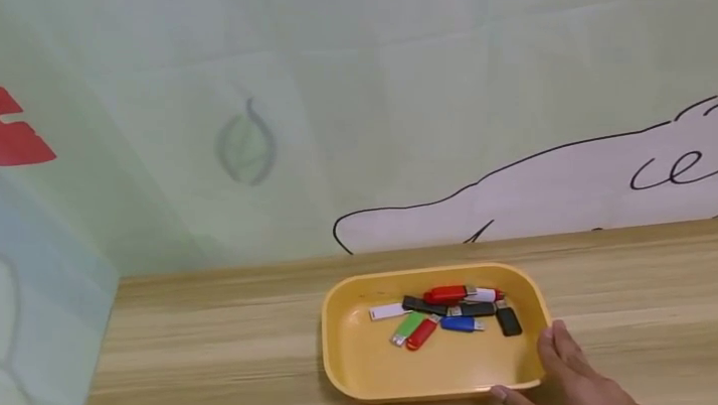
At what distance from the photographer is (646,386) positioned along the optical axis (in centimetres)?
53.6

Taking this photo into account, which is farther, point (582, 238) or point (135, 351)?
point (582, 238)

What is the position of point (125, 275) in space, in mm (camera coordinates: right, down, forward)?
(-335, 115, 671)

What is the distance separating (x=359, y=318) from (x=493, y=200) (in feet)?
0.76

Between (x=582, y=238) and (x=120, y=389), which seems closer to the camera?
(x=120, y=389)

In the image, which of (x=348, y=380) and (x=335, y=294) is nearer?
(x=348, y=380)

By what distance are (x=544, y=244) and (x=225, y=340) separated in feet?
1.46

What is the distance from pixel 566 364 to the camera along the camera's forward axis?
46.8 centimetres

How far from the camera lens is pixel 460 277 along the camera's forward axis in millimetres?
608

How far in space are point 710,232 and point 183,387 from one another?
0.70 meters

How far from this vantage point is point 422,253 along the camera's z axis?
67.9 cm

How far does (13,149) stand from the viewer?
471 millimetres

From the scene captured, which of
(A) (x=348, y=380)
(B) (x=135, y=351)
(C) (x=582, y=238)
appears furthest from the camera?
(C) (x=582, y=238)

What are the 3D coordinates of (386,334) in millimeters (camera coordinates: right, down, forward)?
(33, 179, 592)

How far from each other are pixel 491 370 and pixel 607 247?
0.25 m

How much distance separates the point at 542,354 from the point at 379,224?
255 mm

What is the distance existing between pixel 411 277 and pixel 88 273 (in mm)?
409

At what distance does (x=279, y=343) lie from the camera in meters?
0.60

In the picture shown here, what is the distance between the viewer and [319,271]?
0.67 m

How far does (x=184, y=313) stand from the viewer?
0.63 m

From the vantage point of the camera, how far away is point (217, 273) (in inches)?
26.65

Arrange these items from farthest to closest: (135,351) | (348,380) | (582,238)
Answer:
(582,238) > (135,351) > (348,380)

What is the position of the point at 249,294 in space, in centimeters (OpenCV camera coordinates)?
(-14.9, 13.8, 64.9)
